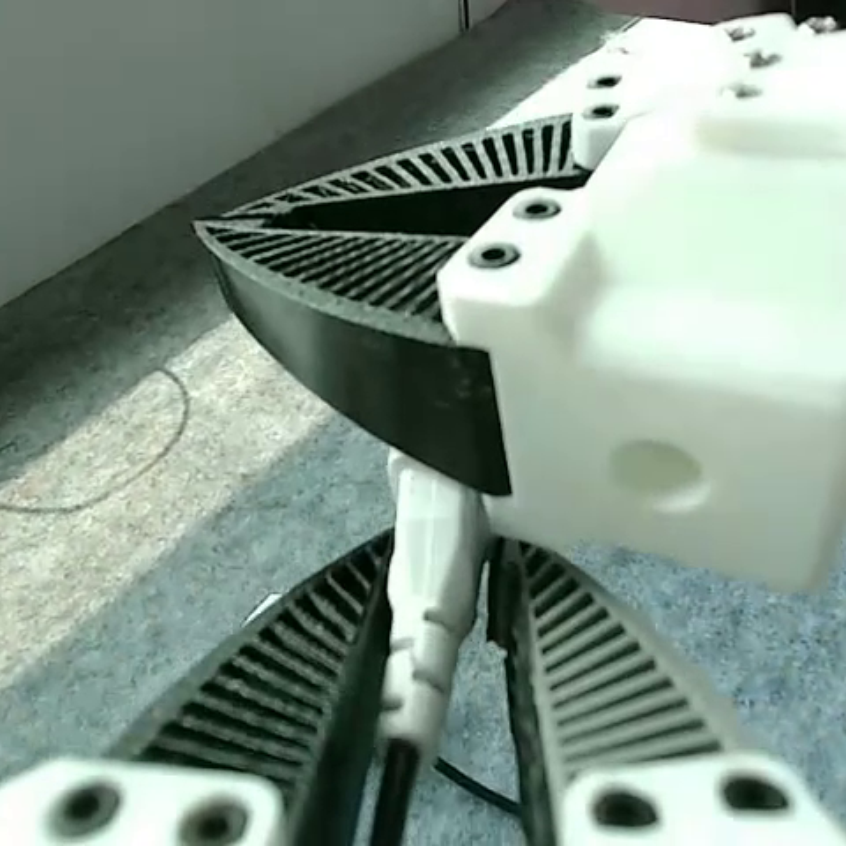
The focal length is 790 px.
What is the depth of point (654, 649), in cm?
9.4
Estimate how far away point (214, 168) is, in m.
0.644
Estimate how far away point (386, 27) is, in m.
0.720
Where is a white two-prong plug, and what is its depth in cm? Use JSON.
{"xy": [432, 591], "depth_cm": 10.8}
